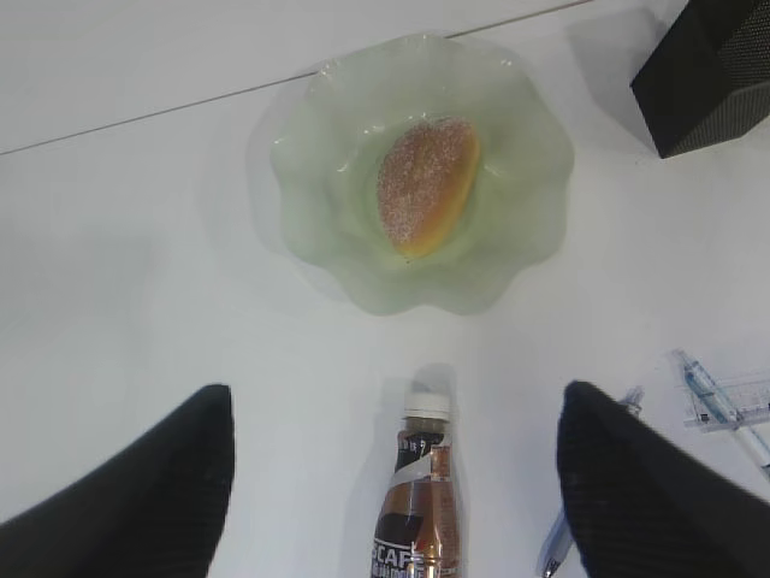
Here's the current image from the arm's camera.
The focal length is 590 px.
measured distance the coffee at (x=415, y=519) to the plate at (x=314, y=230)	0.210 m
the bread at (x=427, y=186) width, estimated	0.068 m
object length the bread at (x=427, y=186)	0.103 m
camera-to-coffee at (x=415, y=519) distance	0.378 m
